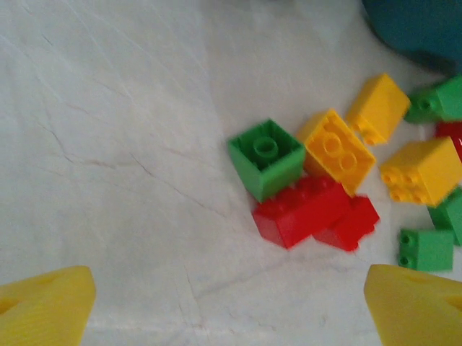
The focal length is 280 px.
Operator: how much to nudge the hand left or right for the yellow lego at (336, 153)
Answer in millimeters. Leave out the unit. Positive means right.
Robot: +66
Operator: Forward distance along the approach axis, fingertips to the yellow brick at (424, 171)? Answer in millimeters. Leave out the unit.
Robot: 99
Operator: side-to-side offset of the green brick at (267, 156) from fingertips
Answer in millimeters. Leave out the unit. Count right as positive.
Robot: +22
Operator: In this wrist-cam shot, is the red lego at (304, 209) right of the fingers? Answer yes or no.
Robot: Yes
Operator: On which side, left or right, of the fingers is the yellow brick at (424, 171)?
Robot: right
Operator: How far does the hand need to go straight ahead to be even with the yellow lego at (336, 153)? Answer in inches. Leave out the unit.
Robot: 3.7
